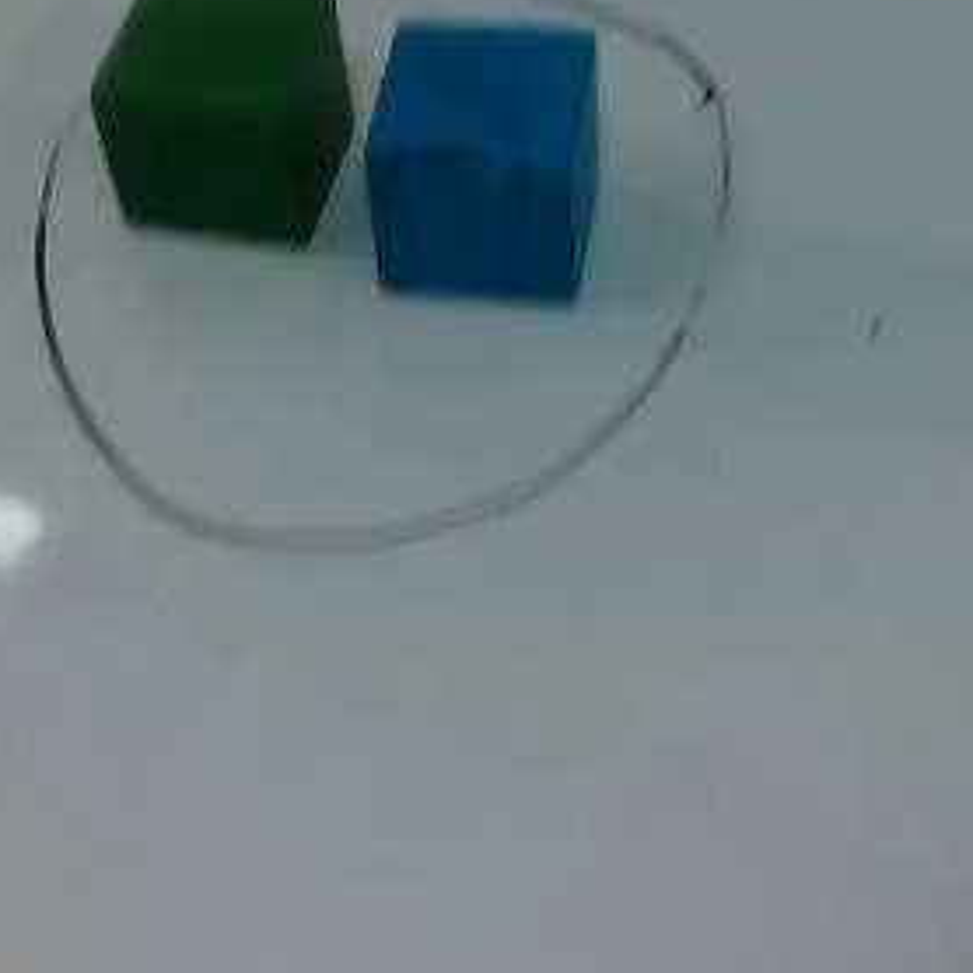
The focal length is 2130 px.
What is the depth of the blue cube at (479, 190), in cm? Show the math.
Real size ≈ 6.4 cm
Endpoints: (475, 295), (487, 26)
Size in pixels = √((487 − 475)² + (295 − 26)²) = 269 px
Depth = focal length × real size / size in pixels = 2130 × 6.4 / 269 = 50.7 cm
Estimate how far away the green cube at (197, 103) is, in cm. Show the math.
Real size ≈ 6.6 cm
Endpoints: (91, 96), (350, 115)
Size in pixels = √((350 − 91)² + (115 − 96)²) = 260 px
Depth = focal length × real size / size in pixels = 2130 × 6.6 / 260 = 54.1 cm
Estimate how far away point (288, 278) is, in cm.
52.5
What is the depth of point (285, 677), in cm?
44.3
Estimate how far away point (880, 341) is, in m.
0.50
